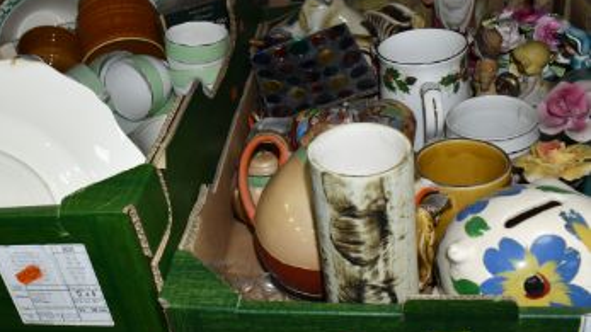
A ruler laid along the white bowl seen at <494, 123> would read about 0.100 m.
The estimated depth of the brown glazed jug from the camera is 1.053 m.
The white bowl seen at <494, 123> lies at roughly 1.183 m from the camera.
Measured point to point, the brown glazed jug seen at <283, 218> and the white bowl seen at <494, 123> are 0.291 m apart.
